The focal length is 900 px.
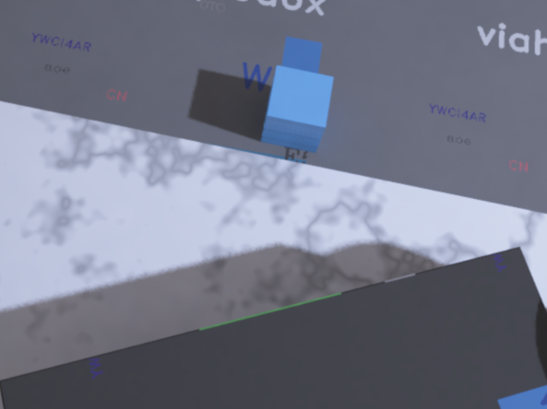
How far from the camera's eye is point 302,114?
1.408 feet

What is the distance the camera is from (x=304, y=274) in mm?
427

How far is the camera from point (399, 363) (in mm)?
342

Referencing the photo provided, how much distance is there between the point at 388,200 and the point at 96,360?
0.593 feet

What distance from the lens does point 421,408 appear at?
0.34 metres

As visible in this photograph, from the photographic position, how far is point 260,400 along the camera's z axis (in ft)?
1.08

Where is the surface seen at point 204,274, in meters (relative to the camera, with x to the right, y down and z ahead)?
(-0.032, 0.033, 0.421)

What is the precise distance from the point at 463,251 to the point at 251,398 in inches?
6.24

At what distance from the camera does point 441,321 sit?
35.0 cm

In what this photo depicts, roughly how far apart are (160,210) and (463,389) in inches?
6.64

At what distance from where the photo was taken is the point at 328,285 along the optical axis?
1.400ft

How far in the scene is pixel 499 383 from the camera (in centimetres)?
34.4

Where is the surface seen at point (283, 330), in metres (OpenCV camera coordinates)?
(0.004, 0.048, 0.341)

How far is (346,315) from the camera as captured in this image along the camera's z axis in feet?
1.14

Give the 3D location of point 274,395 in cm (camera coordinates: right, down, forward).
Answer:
(0.0, 7.1, 33.1)
